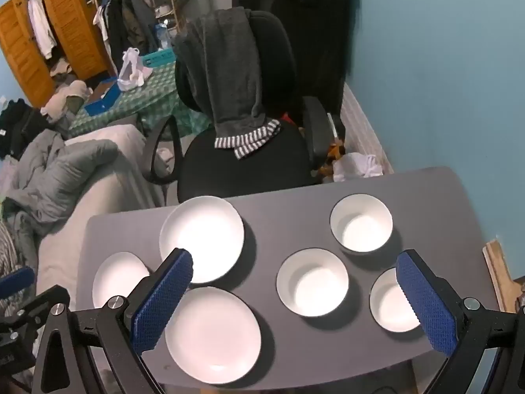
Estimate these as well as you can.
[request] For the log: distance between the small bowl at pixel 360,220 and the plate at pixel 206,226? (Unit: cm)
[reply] 29.4 centimeters
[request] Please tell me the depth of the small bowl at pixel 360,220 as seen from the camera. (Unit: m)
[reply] 0.443 meters
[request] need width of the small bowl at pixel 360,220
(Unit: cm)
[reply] 10.5 centimeters
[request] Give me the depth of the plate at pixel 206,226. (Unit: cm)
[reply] 43.9 centimeters
